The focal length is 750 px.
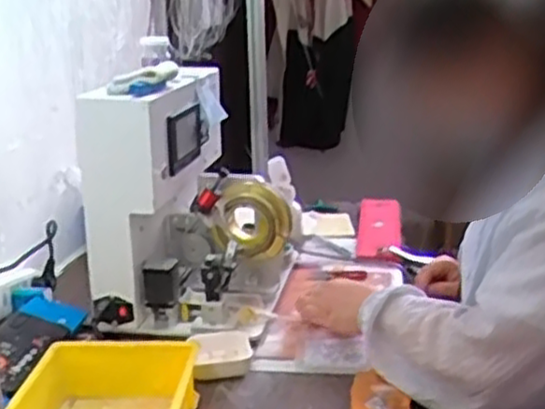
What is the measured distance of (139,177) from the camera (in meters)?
0.95

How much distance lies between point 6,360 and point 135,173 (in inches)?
10.64

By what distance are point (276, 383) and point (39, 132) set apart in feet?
1.89

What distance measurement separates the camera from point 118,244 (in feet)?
3.26

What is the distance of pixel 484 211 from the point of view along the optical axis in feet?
3.15

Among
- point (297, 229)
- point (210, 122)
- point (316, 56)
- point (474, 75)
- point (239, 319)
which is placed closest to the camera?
point (474, 75)

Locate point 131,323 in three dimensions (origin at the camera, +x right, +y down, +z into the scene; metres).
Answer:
(-0.192, 0.162, 1.026)

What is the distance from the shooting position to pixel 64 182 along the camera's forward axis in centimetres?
124.8

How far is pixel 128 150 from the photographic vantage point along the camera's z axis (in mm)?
941

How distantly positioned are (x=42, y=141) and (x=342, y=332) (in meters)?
0.58

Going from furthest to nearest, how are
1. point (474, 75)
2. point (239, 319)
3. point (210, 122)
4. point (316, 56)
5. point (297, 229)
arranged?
point (316, 56), point (297, 229), point (210, 122), point (239, 319), point (474, 75)

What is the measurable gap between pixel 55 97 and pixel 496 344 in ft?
2.57

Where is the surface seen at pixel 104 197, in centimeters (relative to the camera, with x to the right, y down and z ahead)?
(-21.7, -1.0, 97.5)

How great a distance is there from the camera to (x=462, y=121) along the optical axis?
955 millimetres

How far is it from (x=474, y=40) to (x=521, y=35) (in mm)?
138

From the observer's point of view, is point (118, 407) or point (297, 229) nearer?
point (118, 407)

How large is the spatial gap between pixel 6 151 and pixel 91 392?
1.439 ft

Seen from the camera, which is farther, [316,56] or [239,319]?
[316,56]

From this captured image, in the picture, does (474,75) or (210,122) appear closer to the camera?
(474,75)

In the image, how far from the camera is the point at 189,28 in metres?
1.00

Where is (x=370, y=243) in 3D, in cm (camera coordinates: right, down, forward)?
(17.8, 7.1, 135.6)

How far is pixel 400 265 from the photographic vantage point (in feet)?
4.05

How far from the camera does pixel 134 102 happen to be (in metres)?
0.92
